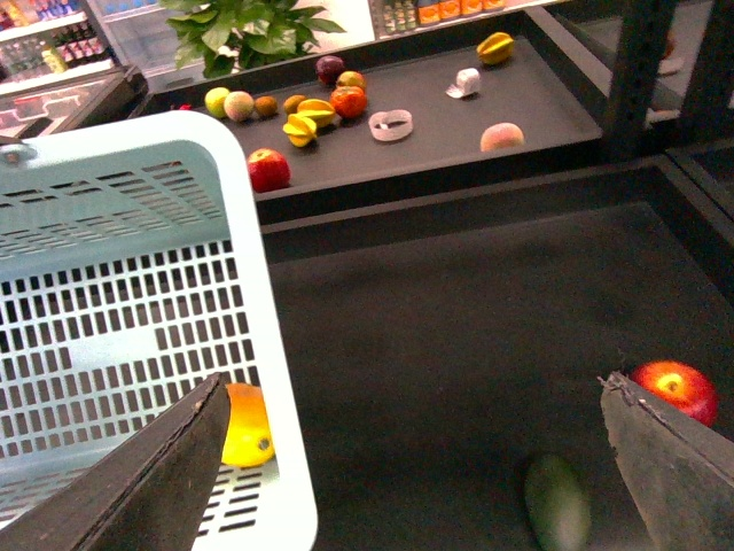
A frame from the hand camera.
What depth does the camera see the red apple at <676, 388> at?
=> It's about 460 millimetres away.
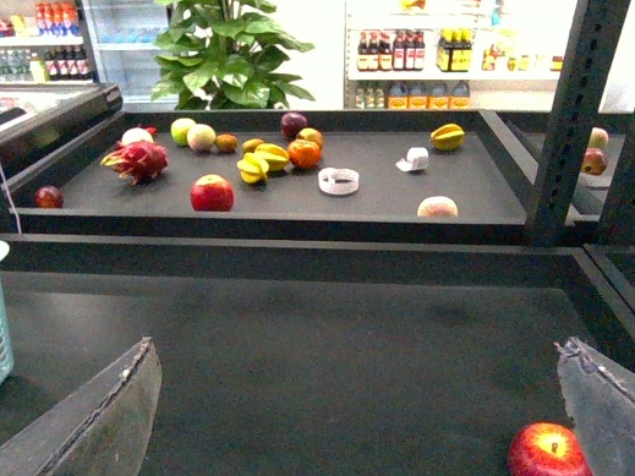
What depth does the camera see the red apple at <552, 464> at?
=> It's about 491 millimetres away.
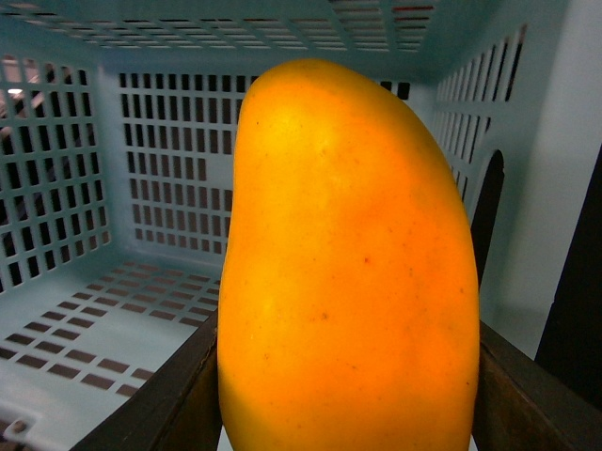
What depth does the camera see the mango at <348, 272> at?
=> It's about 67 millimetres away.
